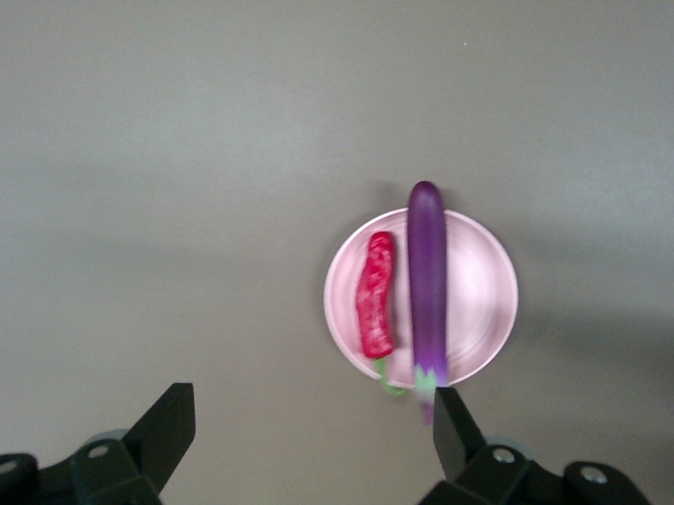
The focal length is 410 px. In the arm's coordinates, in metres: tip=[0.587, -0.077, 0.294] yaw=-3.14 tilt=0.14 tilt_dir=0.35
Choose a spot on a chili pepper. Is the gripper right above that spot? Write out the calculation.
Chili pepper: pixel (377, 270)
Spot straight below the gripper: (363, 282)
Error right in the image ≈ 0.014 m
Error up in the image ≈ 0.013 m
Image right, in the arm's axes = (cos(yaw), sin(yaw)) = (cos(-3.14), sin(-3.14)) = (-1.000, -0.002)
Image up, in the arm's axes = (-sin(yaw), cos(yaw)) = (0.002, -1.000)
Move = error right · image right + error up · image up = 0.014 · (-1.000, -0.002) + 0.013 · (0.002, -1.000) = (-0.014, -0.013) m
New position = tip + move = (0.587, -0.077) + (-0.014, -0.013) = (0.573, -0.090) m
Length of the move = √((-0.014)² + (-0.013)²) = 0.019 m
Lined up (within 0.02 m)? 0.019 < 0.02, so yes
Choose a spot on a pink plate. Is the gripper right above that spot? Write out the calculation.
Pink plate: pixel (482, 281)
Spot straight below the gripper: (363, 282)
Error right in the image ≈ 0.124 m
Error up in the image ≈ -0.003 m
Image right, in the arm's axes = (cos(yaw), sin(yaw)) = (cos(-3.14), sin(-3.14)) = (-1.000, -0.002)
Image up, in the arm's axes = (-sin(yaw), cos(yaw)) = (0.002, -1.000)
Move = error right · image right + error up · image up = 0.124 · (-1.000, -0.002) + (-0.003) · (0.002, -1.000) = (-0.124, 0.003) m
New position = tip + move = (0.587, -0.077) + (-0.124, 0.003) = (0.463, -0.074) m
Length of the move = √((-0.124)² + 0.003²) = 0.124 m
Lined up (within 0.02 m)? 0.124 ≥ 0.02, so no
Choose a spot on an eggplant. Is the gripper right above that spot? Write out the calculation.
Eggplant: pixel (427, 228)
Spot straight below the gripper: (363, 282)
Error right in the image ≈ 0.061 m
Error up in the image ≈ 0.057 m
Image right, in the arm's axes = (cos(yaw), sin(yaw)) = (cos(-3.14), sin(-3.14)) = (-1.000, -0.002)
Image up, in the arm's axes = (-sin(yaw), cos(yaw)) = (0.002, -1.000)
Move = error right · image right + error up · image up = 0.061 · (-1.000, -0.002) + 0.057 · (0.002, -1.000) = (-0.061, -0.057) m
New position = tip + move = (0.587, -0.077) + (-0.061, -0.057) = (0.526, -0.134) m
Length of the move = √((-0.061)² + (-0.057)²) = 0.083 m
Lined up (within 0.02 m)? 0.083 ≥ 0.02, so no
